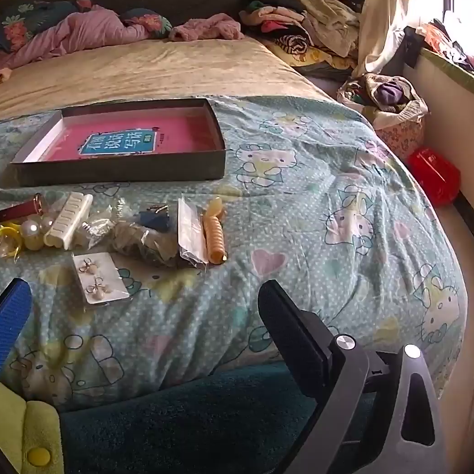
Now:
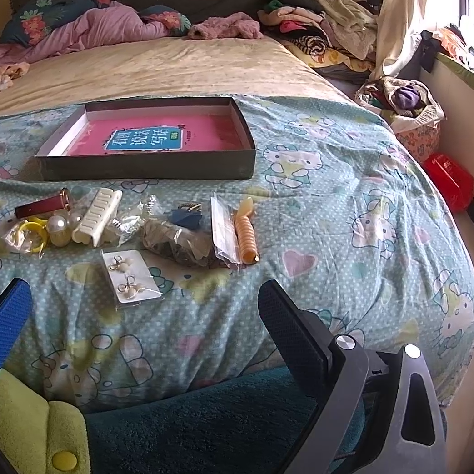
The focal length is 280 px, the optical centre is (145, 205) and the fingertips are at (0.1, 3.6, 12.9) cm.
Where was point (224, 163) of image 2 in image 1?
[195, 164]
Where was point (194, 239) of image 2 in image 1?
[161, 240]
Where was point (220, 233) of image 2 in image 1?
[186, 234]
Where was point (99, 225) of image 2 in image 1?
[69, 229]
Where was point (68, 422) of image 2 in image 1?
[42, 420]
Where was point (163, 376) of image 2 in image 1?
[134, 376]
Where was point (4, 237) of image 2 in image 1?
out of view
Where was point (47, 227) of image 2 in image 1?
[21, 232]
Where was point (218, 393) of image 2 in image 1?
[185, 392]
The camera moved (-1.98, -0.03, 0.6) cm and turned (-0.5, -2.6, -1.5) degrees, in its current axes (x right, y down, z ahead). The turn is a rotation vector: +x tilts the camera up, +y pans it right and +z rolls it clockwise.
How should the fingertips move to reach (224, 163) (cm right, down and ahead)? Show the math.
Same point in image 1: (195, 164)
Lens distortion: too large to triangulate
Estimated depth ≈ 33.7 cm
Right of the camera ≈ 9.9 cm
Down from the camera ≈ -5.2 cm
Offset = (right, down, depth) − fingertips = (9.9, -5.2, 33.7) − (0.1, 3.6, 12.9) = (9.8, -8.8, 20.8) cm
If I closed now, would that point be between the fingertips? no
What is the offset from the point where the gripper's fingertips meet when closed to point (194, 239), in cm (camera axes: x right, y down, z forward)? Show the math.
Same point in image 1: (161, 240)
Lens distortion: small
Without the rotation = (161, 240) rotated by (0.5, 2.6, 1.5) degrees = (173, 238)
Parallax in x = 173 − 194 = -21 px
Pixels from centre = 173 − 145 = 28 px
Depth = (focal length × move right − pixels from centre × move ahead) / parallax = (280 × (-1.98) − 28 × 0.6) / (-21) = (-554.4 − 16.8) / (-21) = -571.2 / (-21) = 27.2 cm
Right of the camera = (x − centre x) × depth / focal length = (194 − 145) × 27.2 / 280 = 4.8 cm
Down from the camera = (y − centre y) × depth / focal length = (239 − 205) × 27.2 / 280 = 3.3 cm
Offset = (right, down, depth) − fingertips = (4.8, 3.3, 27.2) − (0.1, 3.6, 12.9) = (4.7, -0.3, 14.3) cm
If I closed now, would that point be between the fingertips? no
